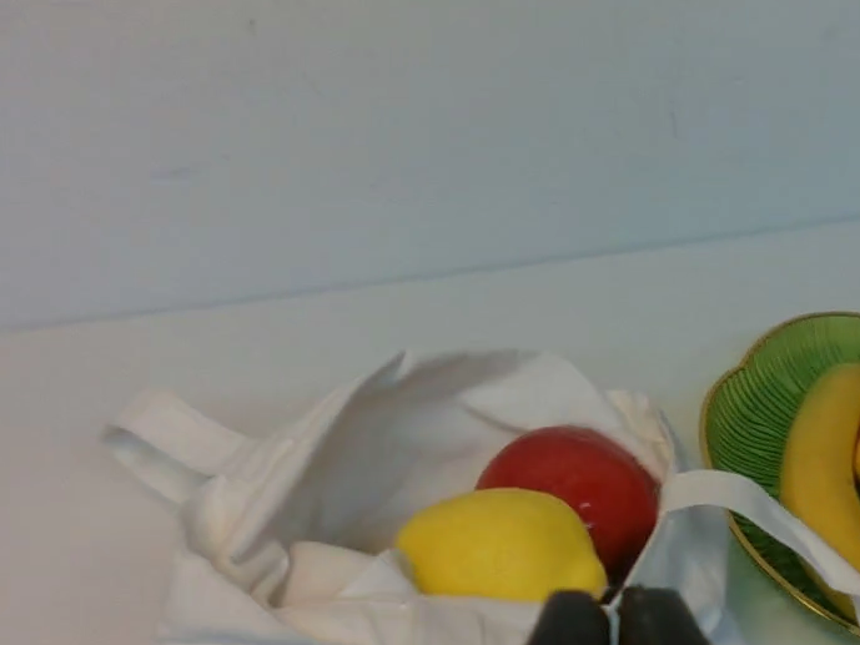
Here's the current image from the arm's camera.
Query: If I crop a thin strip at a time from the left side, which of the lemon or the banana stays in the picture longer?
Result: the banana
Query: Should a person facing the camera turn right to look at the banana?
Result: no
